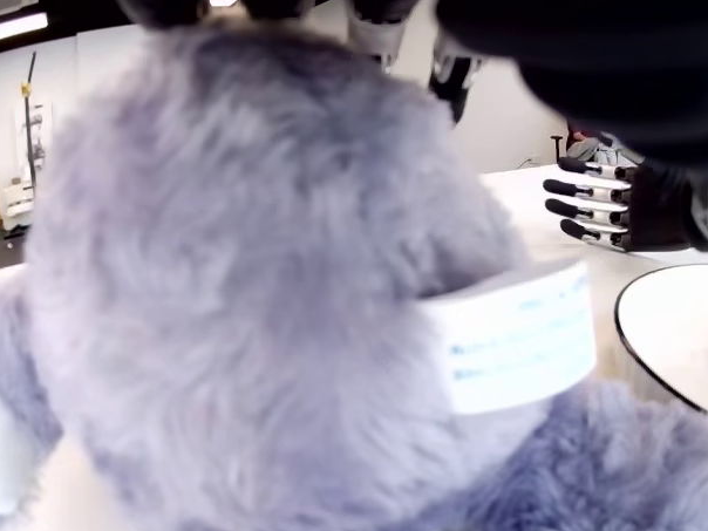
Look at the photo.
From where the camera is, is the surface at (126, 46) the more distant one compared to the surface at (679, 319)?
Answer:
yes
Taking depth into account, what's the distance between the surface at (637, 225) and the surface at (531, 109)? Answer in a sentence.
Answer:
The segment joining the surface at (637, 225) and the surface at (531, 109) has a length of 4238 mm.
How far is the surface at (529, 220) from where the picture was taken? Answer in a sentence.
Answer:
Seen from the camera, the surface at (529, 220) lies at a depth of 451 mm.
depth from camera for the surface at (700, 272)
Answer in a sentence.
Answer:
Along the camera's viewing axis, the surface at (700, 272) is 199 mm out.
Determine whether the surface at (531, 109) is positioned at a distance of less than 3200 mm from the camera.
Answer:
no
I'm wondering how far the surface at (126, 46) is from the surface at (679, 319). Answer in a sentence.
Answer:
The surface at (126, 46) lies at a distance from the surface at (679, 319) of about 6763 mm.
